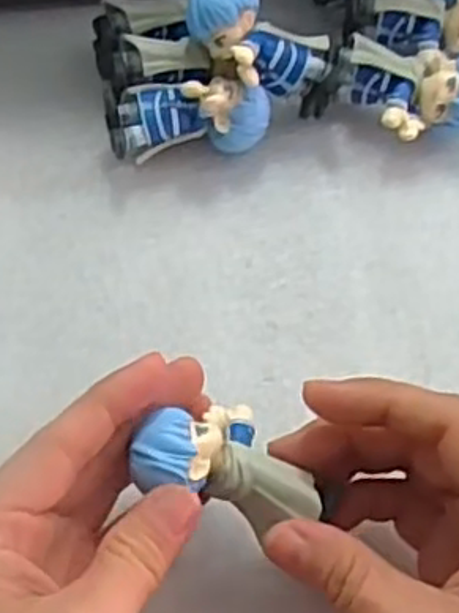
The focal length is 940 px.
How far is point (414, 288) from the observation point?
363mm

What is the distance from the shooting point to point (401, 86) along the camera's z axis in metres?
0.386

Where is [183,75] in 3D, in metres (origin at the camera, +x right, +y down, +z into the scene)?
(-0.019, -0.091, 0.386)

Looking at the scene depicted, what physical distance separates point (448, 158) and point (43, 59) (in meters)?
0.176

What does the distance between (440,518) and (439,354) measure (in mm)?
78

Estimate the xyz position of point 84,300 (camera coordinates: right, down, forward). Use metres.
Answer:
(-0.054, -0.002, 0.352)

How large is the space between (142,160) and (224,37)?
0.056 m

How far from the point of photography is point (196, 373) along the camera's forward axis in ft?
0.955

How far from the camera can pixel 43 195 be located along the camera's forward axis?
37.6cm

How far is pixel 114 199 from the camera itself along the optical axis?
14.86 inches

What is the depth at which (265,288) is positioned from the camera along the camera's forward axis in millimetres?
360

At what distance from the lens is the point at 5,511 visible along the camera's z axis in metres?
0.247

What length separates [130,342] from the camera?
1.125 ft

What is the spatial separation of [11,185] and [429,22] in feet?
0.588

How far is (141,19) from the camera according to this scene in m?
0.390

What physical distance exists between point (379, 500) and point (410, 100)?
164 millimetres

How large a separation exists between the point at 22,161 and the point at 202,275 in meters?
0.091

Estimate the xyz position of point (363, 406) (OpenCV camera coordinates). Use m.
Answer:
(0.037, 0.028, 0.266)
